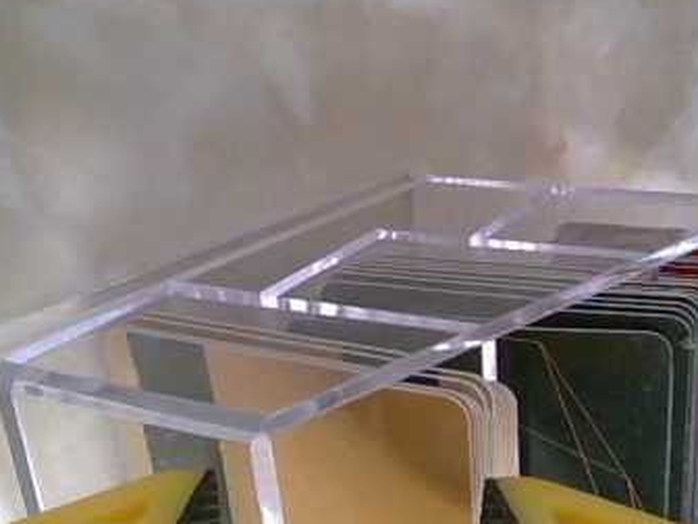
The credit cards seen at (630, 418) is at a depth of 11 centimeters.
The direct distance between the credit cards seen at (630, 418) and the point at (125, 233) works out to 8 centimeters.
Looking through the camera, the point at (183, 287) is about 13 centimeters away.
The point at (601, 369) and the point at (316, 127) sit about 7 centimeters from each other.
The z-distance from the camera to the point at (316, 127) is 15 centimeters.
